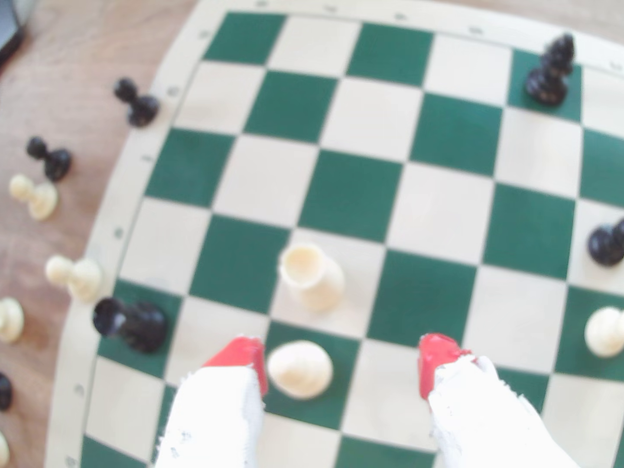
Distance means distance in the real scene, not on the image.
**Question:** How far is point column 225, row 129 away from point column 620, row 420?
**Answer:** I'd say 213 millimetres.

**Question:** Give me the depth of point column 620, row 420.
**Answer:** Point column 620, row 420 sits about 171 millimetres away.

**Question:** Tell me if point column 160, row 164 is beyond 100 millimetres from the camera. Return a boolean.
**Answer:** true

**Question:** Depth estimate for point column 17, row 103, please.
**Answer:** I'd say 275 millimetres.

